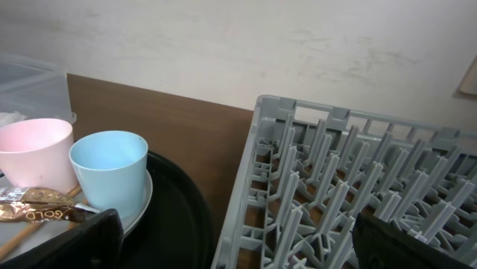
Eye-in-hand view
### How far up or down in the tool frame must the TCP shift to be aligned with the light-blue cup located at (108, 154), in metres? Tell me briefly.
Shift 0.073 m down.

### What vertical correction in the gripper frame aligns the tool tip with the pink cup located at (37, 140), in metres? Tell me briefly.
It's 0.057 m down.

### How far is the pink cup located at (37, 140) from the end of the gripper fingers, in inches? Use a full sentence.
The pink cup located at (37, 140) sits 12.3 in from the gripper's fingertips.

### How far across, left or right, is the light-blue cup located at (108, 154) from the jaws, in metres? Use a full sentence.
The horizontal offset in the image from the tool tip to the light-blue cup located at (108, 154) is 0.157 m to the left.

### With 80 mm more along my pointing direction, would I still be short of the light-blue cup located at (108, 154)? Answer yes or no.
yes

